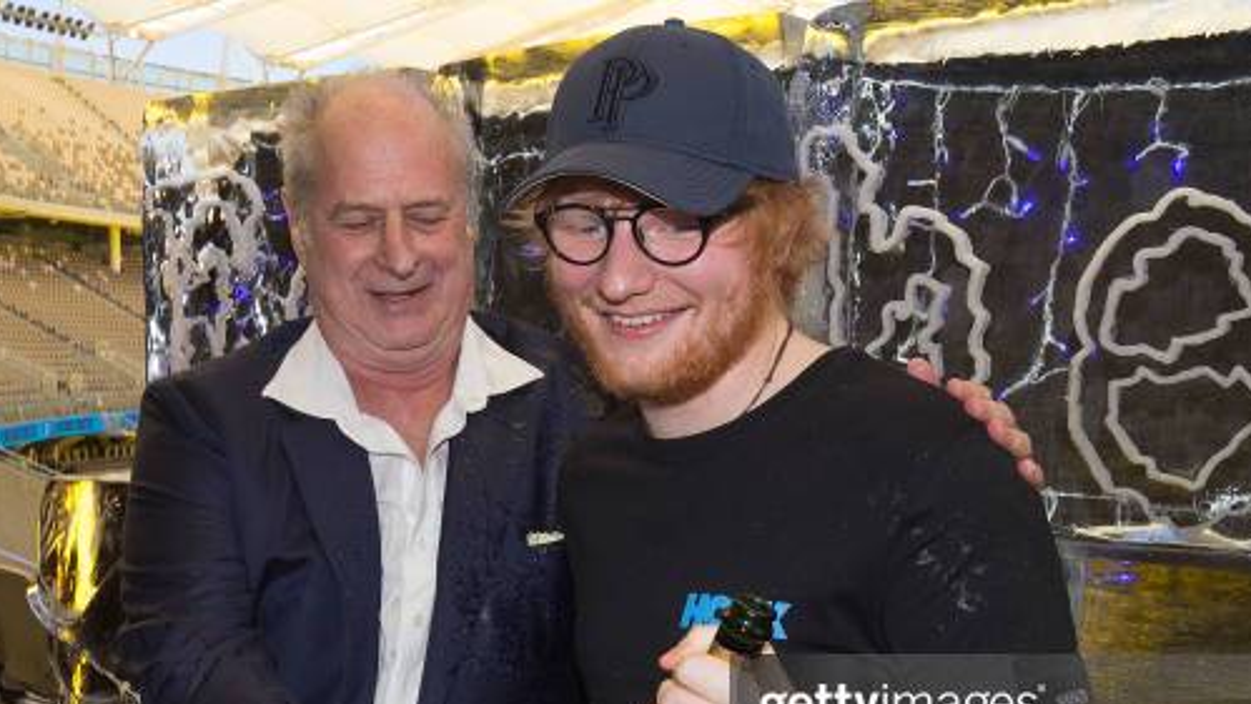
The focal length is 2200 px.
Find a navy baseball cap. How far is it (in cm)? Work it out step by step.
Position in the image: (668, 119)
Endpoints: (550, 119), (788, 121)
Apparent size = √((788 − 550)² + (121 − 119)²) = 238 px
Actual size ≈ 15.8 cm
Depth = focal length × actual size ÷ apparent size = 2200 × 15.8 ÷ 238 = 146.1 cm
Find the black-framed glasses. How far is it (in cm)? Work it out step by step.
Position in the image: (645, 226)
Endpoints: (540, 229), (738, 211)
Apparent size = √((738 − 540)² + (229 − 211)²) = 199 px
Actual size ≈ 13.5 cm
Depth = focal length × actual size ÷ apparent size = 2200 × 13.5 ÷ 199 = 149.2 cm
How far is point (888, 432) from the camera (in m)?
1.430
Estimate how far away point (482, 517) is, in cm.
179.7
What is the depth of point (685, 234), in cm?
148.2
